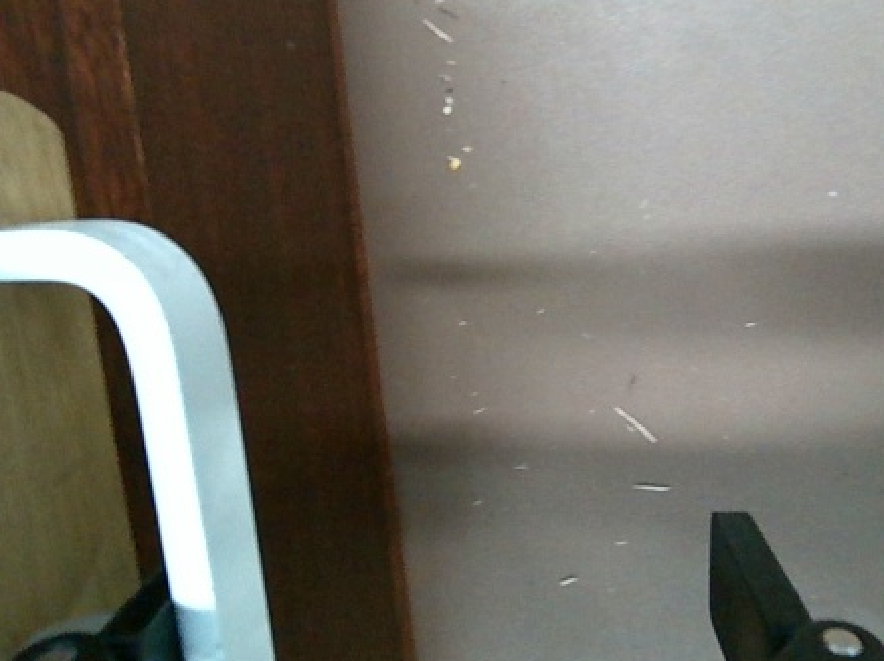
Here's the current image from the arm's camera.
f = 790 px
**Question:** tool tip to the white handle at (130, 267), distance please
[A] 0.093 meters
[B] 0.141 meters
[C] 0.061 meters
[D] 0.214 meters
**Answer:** [A] 0.093 meters

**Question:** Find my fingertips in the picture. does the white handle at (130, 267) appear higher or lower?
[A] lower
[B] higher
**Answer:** [B] higher

